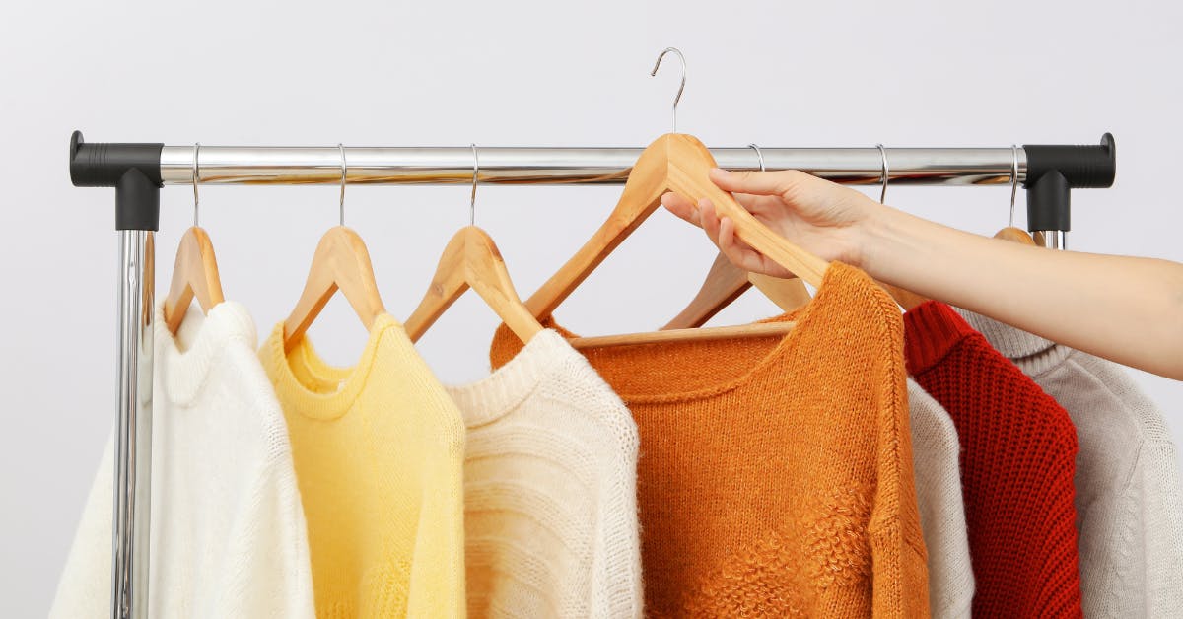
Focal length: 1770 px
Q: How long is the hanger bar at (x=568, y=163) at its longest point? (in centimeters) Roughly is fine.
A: 80 centimeters.
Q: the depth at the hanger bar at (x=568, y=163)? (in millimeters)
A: 1634 millimeters.
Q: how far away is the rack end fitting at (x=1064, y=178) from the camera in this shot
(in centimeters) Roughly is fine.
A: 172 centimeters.
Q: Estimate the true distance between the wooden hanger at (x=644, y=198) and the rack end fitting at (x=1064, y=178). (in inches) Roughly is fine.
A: 18 inches.
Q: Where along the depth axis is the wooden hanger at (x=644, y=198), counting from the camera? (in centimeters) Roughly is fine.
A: 153 centimeters.
